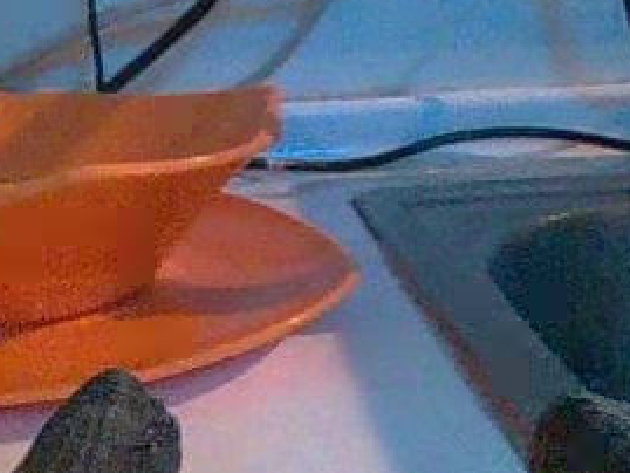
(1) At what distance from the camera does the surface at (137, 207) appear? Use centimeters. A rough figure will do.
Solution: 29 centimeters
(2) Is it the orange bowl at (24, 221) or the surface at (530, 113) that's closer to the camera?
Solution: The orange bowl at (24, 221)
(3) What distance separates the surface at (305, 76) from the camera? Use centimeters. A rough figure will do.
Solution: 53 centimeters
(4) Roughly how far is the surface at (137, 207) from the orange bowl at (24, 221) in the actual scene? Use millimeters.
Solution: 35 millimeters
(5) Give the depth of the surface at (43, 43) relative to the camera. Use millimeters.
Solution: 497 millimeters
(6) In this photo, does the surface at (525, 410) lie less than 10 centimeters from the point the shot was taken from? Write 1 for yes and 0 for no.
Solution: 0
